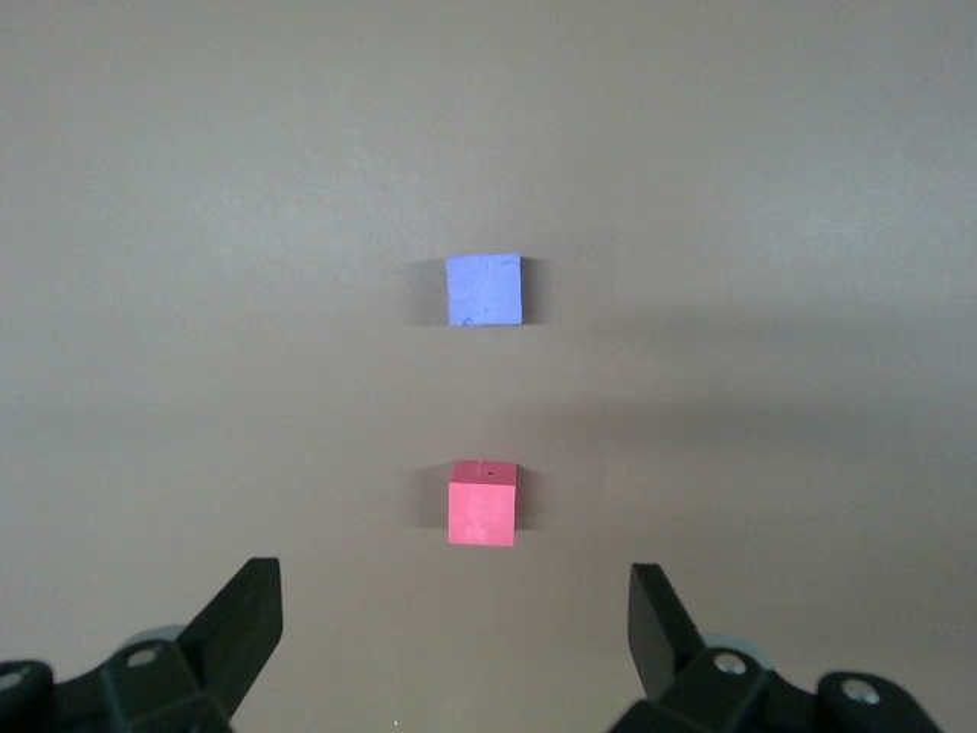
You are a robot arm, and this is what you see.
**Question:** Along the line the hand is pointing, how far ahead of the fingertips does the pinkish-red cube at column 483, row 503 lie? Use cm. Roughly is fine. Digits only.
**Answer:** 36

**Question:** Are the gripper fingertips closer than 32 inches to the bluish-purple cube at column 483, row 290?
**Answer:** Yes.

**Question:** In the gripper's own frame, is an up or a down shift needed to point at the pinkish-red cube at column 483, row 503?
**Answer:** down

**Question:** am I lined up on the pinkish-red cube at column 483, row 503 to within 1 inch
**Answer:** No.

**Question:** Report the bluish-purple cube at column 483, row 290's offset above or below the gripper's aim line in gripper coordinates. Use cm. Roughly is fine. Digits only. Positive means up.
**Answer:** 10

